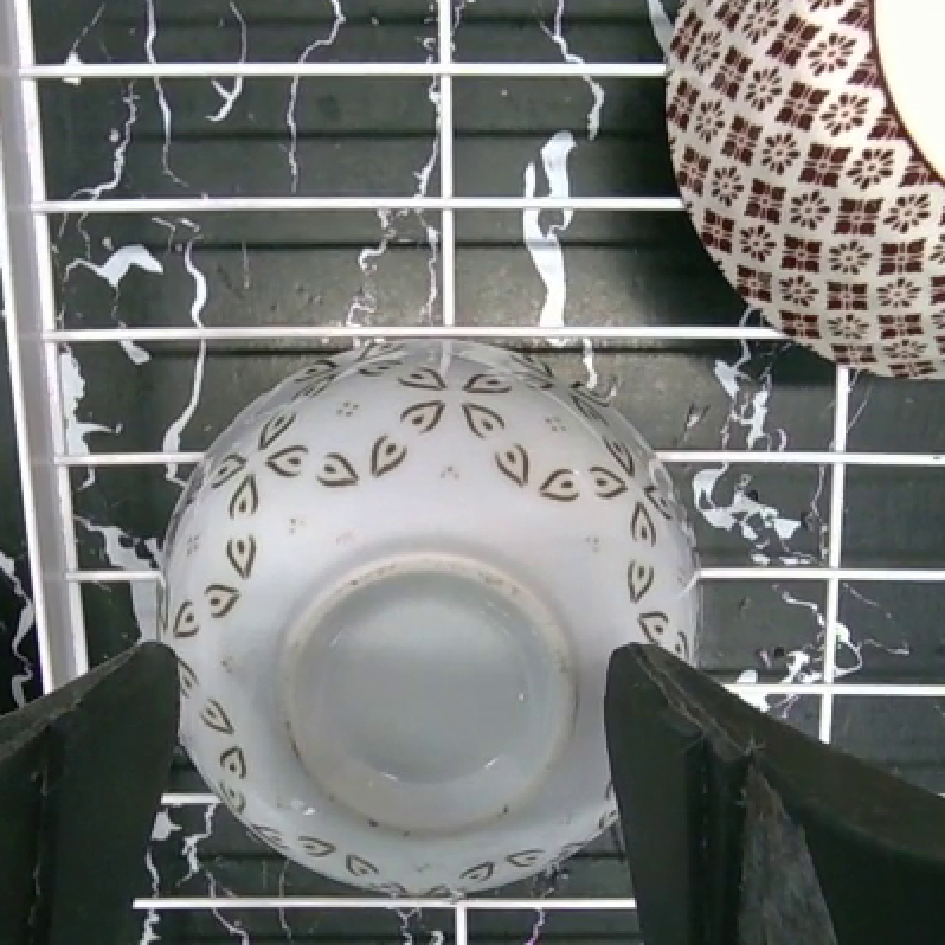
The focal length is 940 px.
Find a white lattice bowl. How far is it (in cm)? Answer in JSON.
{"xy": [418, 548], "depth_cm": 14.5}
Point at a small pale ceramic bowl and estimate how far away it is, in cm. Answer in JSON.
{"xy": [939, 174], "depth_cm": 14.3}
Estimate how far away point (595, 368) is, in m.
0.239
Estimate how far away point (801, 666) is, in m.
0.254
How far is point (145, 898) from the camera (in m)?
0.266
